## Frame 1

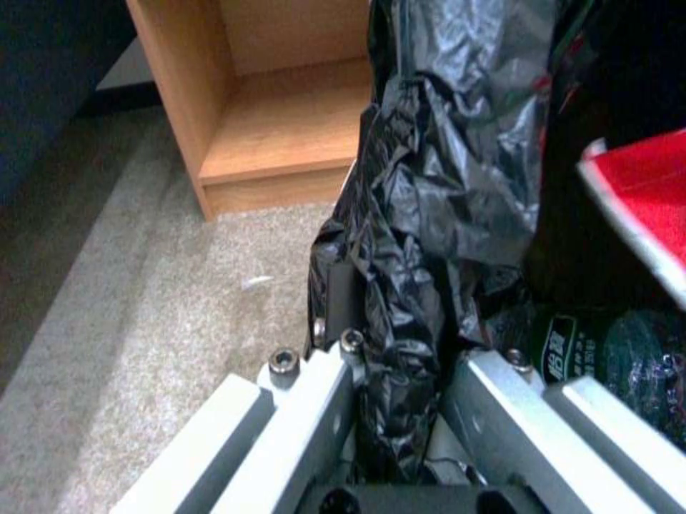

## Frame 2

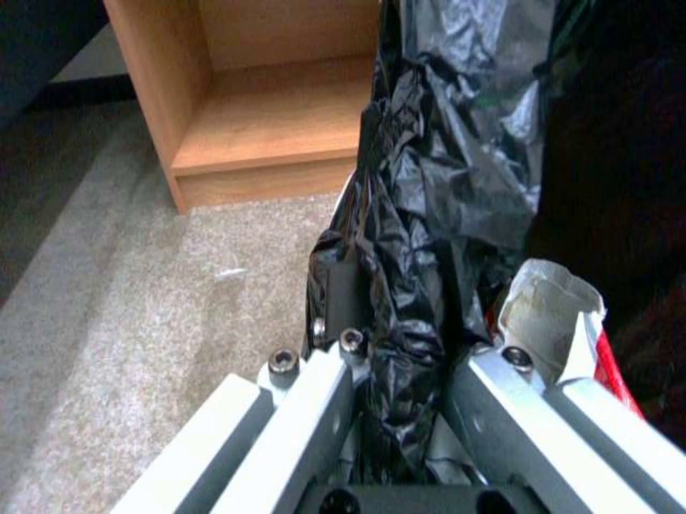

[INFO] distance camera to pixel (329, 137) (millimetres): 613
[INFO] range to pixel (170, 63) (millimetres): 584
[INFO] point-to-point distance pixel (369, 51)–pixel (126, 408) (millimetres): 712
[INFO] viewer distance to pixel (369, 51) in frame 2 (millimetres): 811
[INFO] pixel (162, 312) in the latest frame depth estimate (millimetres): 496
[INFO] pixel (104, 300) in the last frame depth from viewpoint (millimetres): 515
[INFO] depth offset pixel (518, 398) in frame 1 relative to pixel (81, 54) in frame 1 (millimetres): -420
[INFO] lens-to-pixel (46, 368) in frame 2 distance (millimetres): 454
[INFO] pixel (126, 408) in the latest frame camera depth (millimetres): 416
